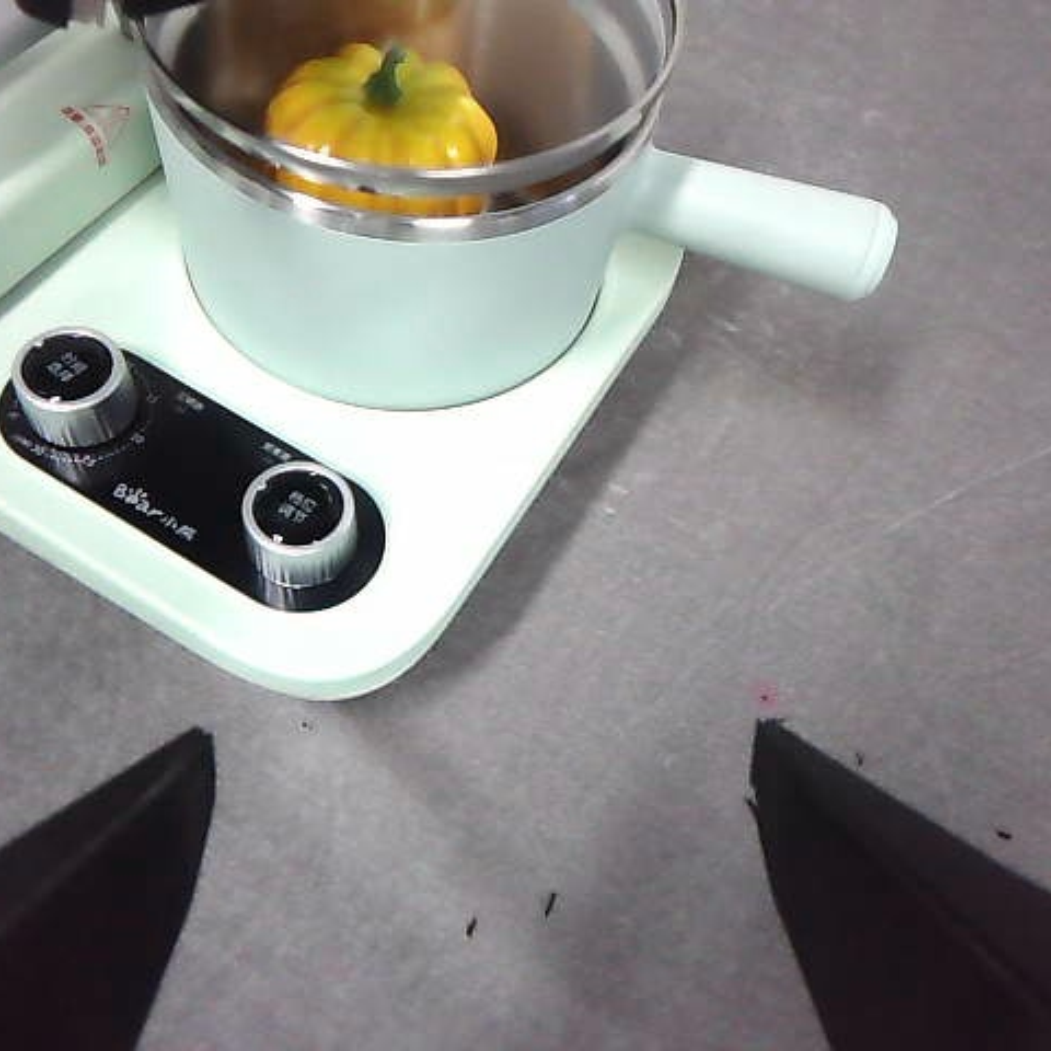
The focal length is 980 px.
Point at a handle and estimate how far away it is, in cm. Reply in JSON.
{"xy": [819, 239], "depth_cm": 30.8}
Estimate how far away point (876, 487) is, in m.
0.413
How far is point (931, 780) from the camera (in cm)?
35.2
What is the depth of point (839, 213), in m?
0.309
